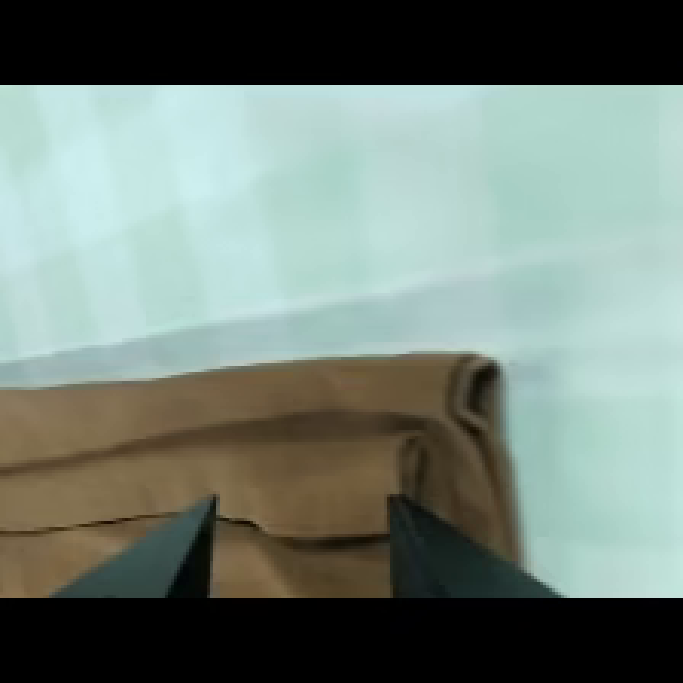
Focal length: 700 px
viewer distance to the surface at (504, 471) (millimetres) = 198
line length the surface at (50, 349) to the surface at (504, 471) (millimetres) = 239
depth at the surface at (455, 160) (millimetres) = 182
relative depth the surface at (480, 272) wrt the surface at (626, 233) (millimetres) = 27
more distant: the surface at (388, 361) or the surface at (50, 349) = surface at (50, 349)
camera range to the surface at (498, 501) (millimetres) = 200
